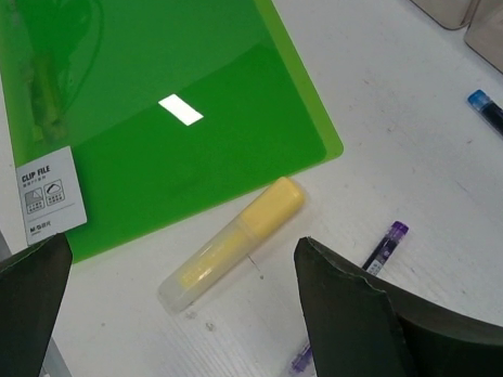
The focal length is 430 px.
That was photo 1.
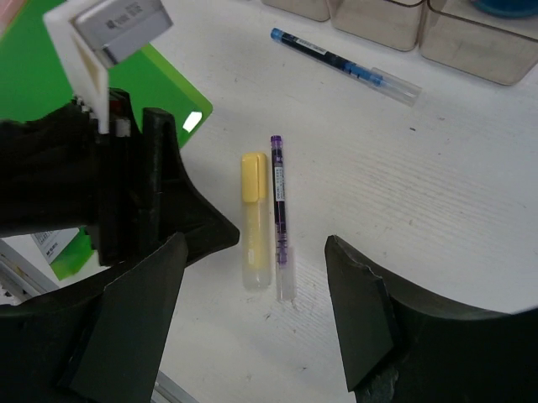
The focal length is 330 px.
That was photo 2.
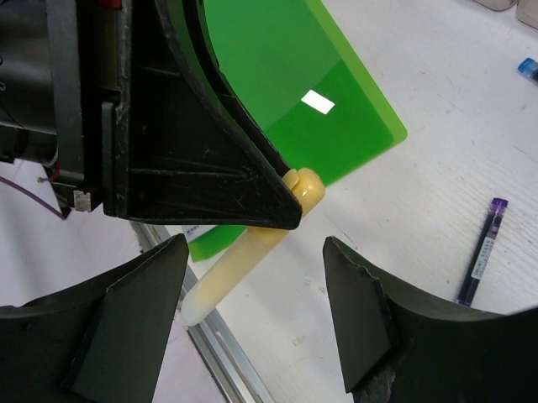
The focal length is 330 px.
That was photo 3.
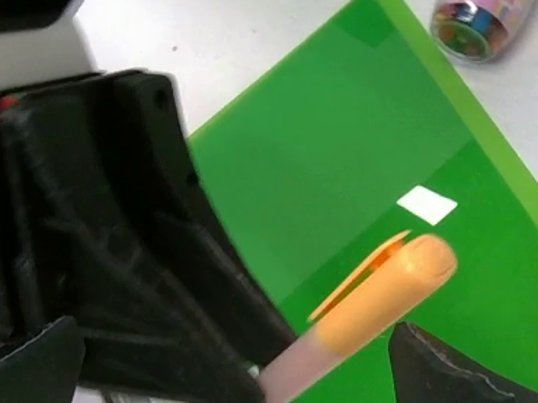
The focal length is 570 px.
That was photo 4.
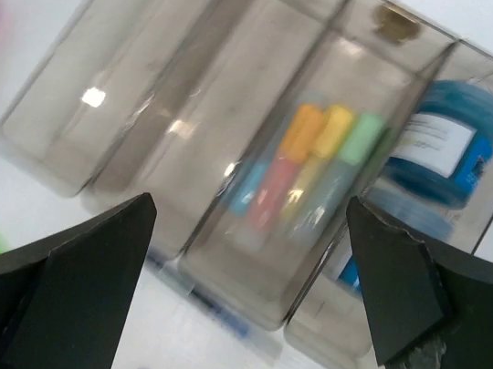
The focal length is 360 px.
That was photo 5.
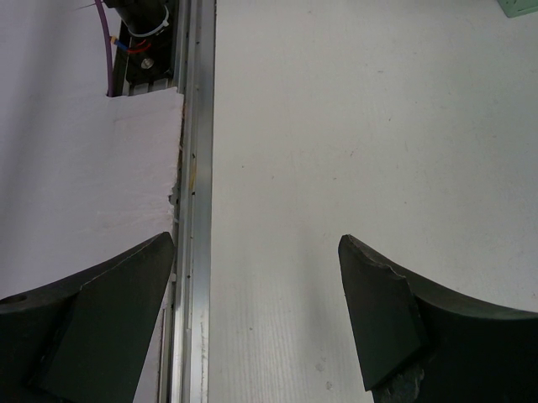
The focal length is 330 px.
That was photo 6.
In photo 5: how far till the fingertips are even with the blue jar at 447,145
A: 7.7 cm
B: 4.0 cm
A: 7.7 cm
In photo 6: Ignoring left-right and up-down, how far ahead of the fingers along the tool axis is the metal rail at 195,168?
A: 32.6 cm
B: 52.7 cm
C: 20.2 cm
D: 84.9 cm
C: 20.2 cm
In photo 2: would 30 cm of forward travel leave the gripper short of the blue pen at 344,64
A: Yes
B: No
B: No
